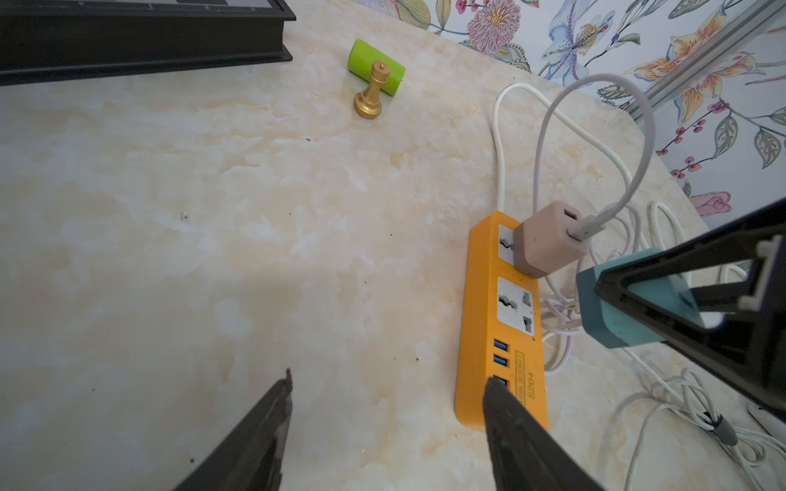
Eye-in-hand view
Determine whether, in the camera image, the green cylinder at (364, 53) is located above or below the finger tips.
above
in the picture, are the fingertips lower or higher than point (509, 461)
higher
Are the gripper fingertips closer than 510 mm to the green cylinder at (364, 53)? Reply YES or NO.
YES
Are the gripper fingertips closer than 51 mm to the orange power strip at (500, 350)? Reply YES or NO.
NO
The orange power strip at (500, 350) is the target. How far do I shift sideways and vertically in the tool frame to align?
73 mm to the right, then 54 mm down
